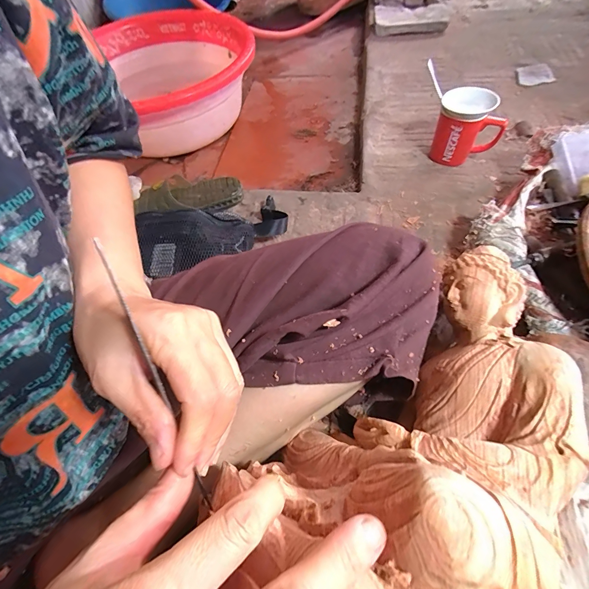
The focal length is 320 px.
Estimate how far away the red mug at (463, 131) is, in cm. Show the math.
Edge pixels: (458, 87), (458, 166)
Real span: about 14.2 cm
Apparent span = 166 - 87 = 79 px
Depth = focal length * real span / apparent span = 320 * 14.2 / 79 = 57.5 cm
